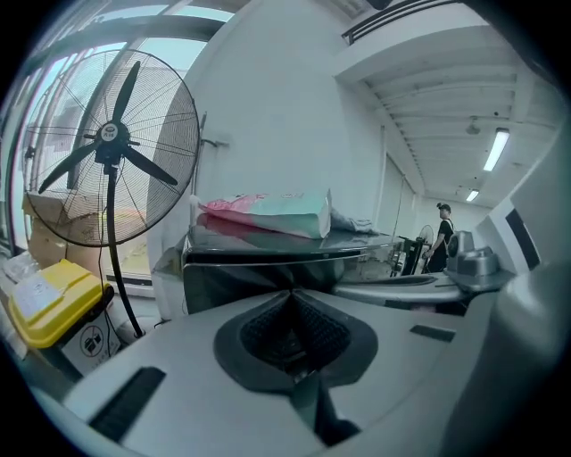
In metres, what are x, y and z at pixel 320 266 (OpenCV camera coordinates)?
(0.033, 0.038, 0.126)

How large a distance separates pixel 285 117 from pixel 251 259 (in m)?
1.054

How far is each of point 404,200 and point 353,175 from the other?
286.4cm

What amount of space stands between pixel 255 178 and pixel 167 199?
1.628ft

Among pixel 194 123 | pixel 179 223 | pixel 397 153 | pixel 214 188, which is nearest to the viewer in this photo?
pixel 194 123

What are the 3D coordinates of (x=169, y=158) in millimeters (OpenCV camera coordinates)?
(-508, -302, 439)

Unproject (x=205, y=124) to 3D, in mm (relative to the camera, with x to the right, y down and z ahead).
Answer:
(-446, -569, 568)

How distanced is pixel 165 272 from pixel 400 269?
0.903 metres

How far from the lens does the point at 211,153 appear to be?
0.630 meters

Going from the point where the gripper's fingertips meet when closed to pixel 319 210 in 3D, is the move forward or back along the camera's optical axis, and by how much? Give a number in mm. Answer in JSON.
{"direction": "forward", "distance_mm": 42}

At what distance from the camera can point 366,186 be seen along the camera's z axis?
1.459 meters

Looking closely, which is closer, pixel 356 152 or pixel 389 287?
pixel 389 287

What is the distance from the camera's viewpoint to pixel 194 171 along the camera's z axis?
569 mm

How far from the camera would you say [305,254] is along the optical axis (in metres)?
0.122

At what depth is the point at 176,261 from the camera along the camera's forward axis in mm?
502

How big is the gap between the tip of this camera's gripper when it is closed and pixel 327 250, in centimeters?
5.1

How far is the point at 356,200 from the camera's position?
4.548 ft

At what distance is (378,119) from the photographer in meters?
1.380

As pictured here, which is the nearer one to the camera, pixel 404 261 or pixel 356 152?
pixel 404 261

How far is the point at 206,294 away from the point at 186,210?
2.223ft

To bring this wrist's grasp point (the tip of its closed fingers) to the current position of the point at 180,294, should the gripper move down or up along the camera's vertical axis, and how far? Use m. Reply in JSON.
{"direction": "down", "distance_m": 0.264}

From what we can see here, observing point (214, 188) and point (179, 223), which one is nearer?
point (179, 223)

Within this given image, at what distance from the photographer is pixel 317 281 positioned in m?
0.125

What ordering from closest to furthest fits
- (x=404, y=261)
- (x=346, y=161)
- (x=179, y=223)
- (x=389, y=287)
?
(x=389, y=287), (x=404, y=261), (x=179, y=223), (x=346, y=161)

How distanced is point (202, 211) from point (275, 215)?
0.559 ft

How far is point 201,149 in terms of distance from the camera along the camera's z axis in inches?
23.10

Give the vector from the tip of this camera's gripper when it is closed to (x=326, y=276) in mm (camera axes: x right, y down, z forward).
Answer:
(33, -4, 19)
